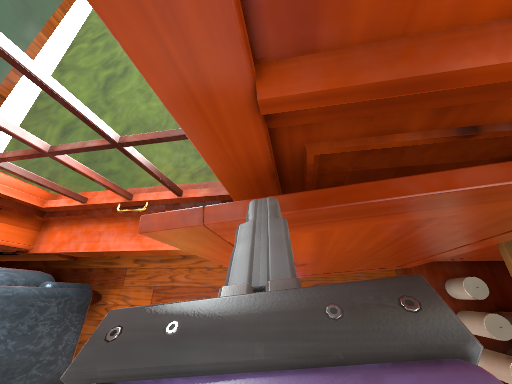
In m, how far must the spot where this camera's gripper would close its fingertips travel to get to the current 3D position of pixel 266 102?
0.097

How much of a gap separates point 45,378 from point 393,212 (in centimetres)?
121.4

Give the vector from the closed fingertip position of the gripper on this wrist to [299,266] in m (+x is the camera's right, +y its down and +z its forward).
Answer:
(0.105, 0.175, 0.407)

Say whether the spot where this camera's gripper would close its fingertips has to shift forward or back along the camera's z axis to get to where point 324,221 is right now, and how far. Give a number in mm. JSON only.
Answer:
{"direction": "forward", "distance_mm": 71}

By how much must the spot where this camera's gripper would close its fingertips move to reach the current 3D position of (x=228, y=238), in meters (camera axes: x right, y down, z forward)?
(-0.040, 0.038, 0.104)

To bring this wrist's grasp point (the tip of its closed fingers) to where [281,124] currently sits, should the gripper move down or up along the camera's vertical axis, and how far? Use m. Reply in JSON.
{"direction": "up", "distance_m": 0.089}

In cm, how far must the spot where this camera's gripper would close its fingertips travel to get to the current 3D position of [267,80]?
11.2

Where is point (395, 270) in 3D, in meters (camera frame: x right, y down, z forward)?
(0.563, 0.317, 0.878)

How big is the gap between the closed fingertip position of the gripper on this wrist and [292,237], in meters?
0.142

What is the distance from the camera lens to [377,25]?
0.507 feet

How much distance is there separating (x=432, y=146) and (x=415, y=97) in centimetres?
11.4

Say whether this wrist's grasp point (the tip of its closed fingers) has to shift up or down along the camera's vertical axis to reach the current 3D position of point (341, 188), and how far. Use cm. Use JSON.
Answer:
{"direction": "up", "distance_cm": 2.0}

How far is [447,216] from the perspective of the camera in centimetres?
24.5

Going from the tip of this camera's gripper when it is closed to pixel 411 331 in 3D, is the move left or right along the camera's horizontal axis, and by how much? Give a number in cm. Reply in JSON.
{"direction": "right", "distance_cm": 2.6}

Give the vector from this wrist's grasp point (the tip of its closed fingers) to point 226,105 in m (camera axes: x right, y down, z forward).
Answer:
(-0.034, -0.096, 0.047)

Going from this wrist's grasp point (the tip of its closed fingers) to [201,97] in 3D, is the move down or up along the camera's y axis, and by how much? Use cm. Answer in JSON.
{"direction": "up", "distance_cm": 10.0}

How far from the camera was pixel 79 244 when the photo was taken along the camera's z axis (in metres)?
0.886

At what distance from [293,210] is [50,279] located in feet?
3.755

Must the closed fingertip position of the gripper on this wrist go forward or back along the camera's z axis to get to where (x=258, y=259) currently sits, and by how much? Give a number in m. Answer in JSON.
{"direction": "back", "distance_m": 0.060}

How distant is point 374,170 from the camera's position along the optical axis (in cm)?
31.4
